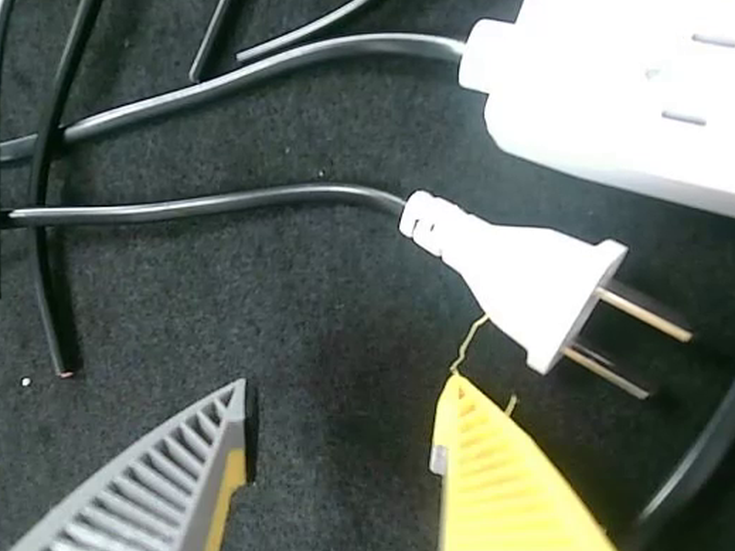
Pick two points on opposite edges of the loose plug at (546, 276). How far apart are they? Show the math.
Physical size: about 2.2 cm
Edges: (526, 355), (558, 231)
Size in pixels = sqrt((558 - 526)^2 + (355 - 231)^2) = 128 px
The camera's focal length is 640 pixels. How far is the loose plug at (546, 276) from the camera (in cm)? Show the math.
Distance from the camera = focal length * physical size / size in pixels = 640 * 2.2 / 128 = 11.0 cm
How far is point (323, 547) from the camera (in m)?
0.136
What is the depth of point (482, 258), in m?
0.116
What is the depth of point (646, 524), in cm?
11.3
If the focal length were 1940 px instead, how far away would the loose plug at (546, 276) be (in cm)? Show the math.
Distance from the camera = focal length * physical size / size in pixels = 1940 * 2.2 / 128 = 33.3 cm
